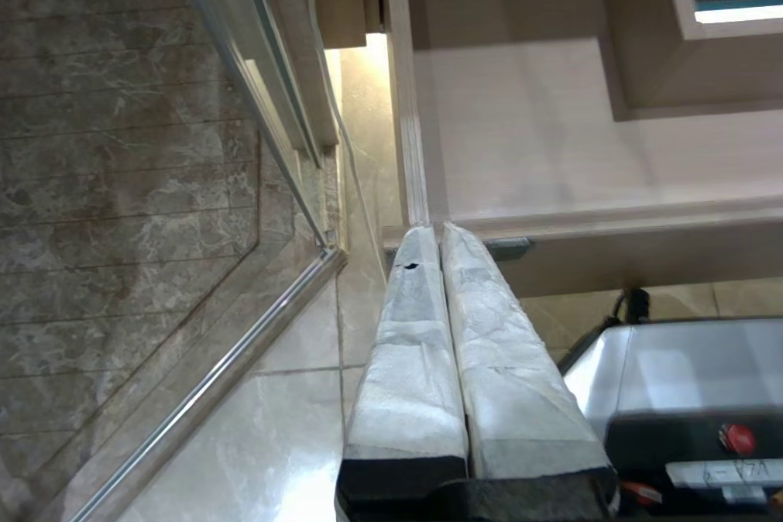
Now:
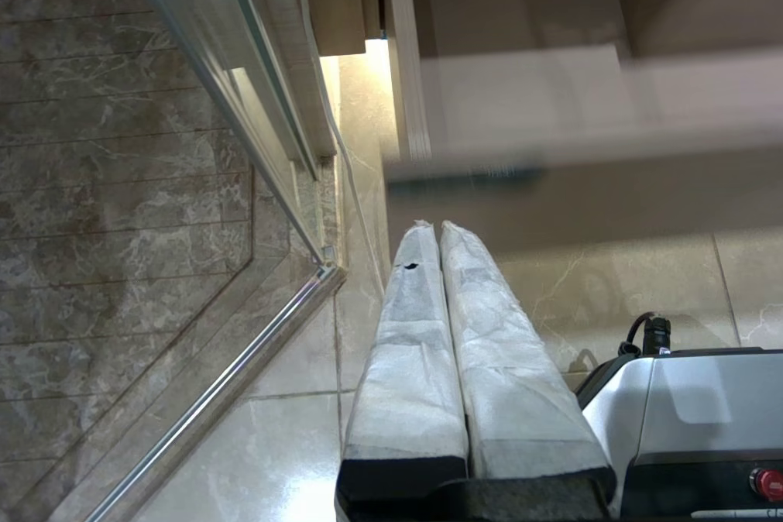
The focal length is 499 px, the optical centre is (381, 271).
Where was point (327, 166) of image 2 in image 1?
[330, 155]
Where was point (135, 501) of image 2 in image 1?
[149, 469]
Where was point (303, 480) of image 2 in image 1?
[306, 451]
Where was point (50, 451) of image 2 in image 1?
[68, 423]
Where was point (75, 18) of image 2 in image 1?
[88, 16]
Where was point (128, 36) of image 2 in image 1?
[139, 32]
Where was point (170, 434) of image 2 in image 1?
[182, 406]
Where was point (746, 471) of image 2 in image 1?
[716, 426]
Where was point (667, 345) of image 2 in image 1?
[646, 315]
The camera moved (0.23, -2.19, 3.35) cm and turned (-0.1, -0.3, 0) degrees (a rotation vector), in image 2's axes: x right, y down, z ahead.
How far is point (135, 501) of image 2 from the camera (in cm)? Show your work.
Same point in image 1: (149, 469)
Lens distortion: small
Corrected for the turn = (149, 469) rotated by (0.1, 0.3, 0) degrees = (152, 468)
Disparity in y = 468 - 501 = -33 px
Pixels from centre = 468 - 271 = 197 px
Depth = (focal length * move down - pixels from centre * move ahead) / disparity = (499 * (-2.19) - 197 * 3.35) / (-33) = (-1092.81 - 659.95) / (-33) = -1752.76 / (-33) = 53.1 cm
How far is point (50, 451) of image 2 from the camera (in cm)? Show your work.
Same point in image 1: (68, 423)
Lens distortion: small
Corrected for the turn = (68, 423) rotated by (0.1, 0.3, 0) degrees = (72, 422)
Disparity in y = 422 - 451 = -29 px
Pixels from centre = 422 - 271 = 151 px
Depth = (focal length * move down - pixels from centre * move ahead) / disparity = (499 * (-2.19) - 151 * 3.35) / (-29) = (-1092.81 - 505.85) / (-29) = -1598.66 / (-29) = 55.1 cm
